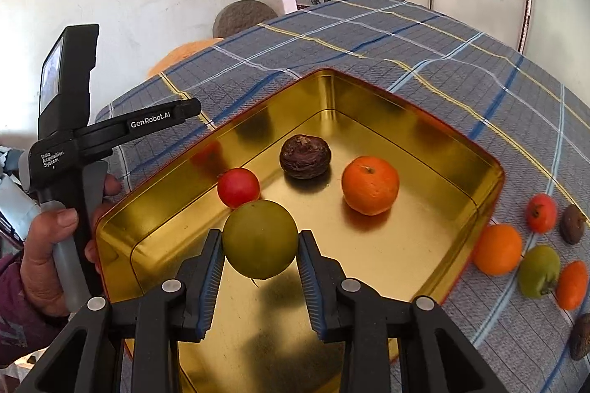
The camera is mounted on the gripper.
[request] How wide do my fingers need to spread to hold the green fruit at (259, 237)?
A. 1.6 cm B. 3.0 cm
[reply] B
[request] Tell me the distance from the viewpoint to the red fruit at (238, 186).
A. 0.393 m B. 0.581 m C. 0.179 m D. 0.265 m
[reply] C
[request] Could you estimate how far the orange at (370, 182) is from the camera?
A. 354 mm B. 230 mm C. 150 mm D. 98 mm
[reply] C
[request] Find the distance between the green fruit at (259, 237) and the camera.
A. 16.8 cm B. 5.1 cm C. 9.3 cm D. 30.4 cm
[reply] C
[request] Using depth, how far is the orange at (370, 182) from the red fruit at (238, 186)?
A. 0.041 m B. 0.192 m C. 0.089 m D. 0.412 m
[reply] C
